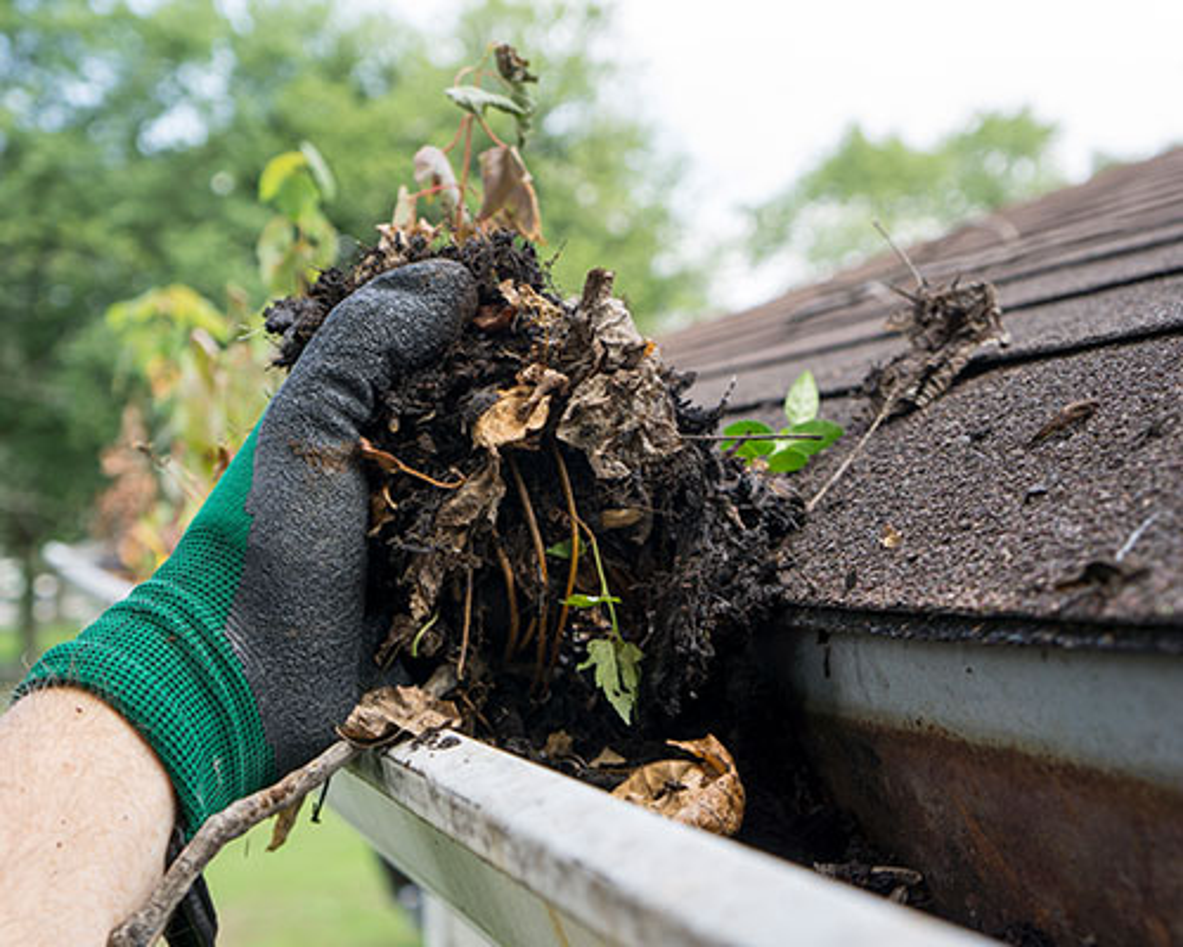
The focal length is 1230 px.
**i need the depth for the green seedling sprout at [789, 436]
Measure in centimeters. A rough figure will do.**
It's about 46 cm away.

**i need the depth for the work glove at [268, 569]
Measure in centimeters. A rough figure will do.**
It's about 42 cm away.

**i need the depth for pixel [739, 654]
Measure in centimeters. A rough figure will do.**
It's about 43 cm away.

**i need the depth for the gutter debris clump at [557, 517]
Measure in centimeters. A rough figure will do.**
It's about 43 cm away.

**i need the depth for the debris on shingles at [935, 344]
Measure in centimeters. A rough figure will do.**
It's about 54 cm away.

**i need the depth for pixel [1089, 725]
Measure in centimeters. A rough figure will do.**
It's about 32 cm away.

